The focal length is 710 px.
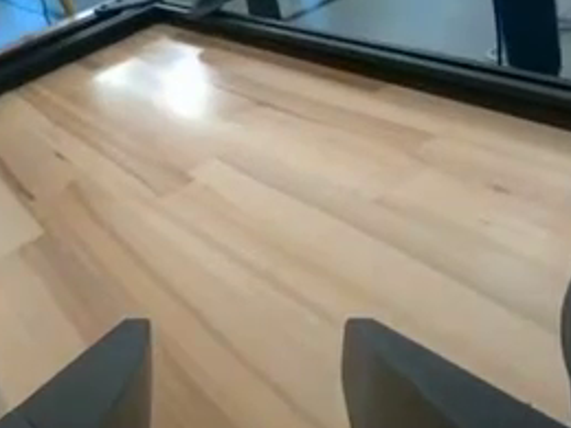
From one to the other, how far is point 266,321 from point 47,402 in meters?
0.257

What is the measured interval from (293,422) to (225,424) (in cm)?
2.7

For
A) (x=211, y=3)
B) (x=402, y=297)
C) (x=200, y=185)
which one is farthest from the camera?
(x=211, y=3)

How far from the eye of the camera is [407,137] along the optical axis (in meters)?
0.446

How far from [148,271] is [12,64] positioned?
1.432ft

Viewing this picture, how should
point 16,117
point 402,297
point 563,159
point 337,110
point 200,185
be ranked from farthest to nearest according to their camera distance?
point 16,117 > point 337,110 > point 200,185 > point 563,159 > point 402,297

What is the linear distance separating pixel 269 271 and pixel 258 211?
0.187 feet

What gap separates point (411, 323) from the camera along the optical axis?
310mm

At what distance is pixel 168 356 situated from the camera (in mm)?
320

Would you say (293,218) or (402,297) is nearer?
(402,297)

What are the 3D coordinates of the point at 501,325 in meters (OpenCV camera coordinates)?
(0.085, 0.045, 0.300)

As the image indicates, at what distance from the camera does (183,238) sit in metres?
0.401

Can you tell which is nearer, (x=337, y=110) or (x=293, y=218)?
(x=293, y=218)

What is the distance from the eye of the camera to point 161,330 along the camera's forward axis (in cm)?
33.7

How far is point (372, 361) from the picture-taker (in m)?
0.095

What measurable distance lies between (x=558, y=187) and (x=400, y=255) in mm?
89

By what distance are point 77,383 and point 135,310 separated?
0.920ft

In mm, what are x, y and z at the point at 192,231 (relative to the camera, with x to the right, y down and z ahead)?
(-54, 10, 404)

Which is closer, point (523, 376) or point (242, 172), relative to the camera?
point (523, 376)

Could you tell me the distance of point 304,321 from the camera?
324mm

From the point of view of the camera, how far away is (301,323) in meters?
0.322

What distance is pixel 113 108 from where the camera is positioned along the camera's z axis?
0.593 meters

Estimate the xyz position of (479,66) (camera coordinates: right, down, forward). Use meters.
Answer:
(0.118, -0.091, 0.461)
